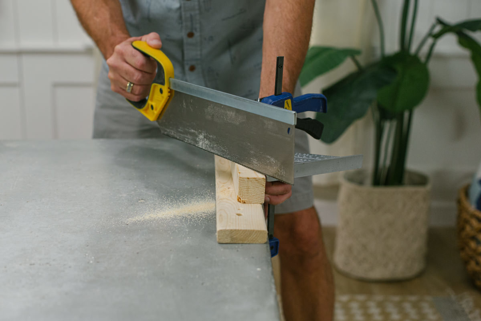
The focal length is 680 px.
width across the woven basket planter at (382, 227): 0.3 m
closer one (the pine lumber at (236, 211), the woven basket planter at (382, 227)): the pine lumber
